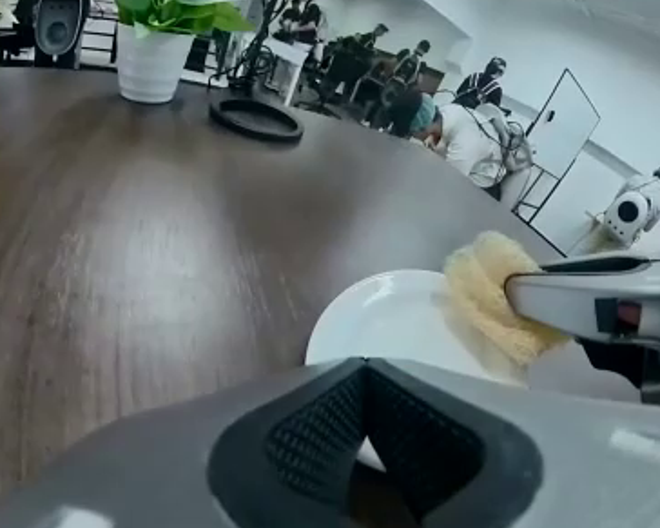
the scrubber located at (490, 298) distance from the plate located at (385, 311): 73 mm.
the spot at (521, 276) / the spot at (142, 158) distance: 311 mm.
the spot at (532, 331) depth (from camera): 152 mm.
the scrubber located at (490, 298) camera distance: 168 mm.
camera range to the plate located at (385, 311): 169 mm.
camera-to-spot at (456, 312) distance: 186 mm.
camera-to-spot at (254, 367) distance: 128 mm.
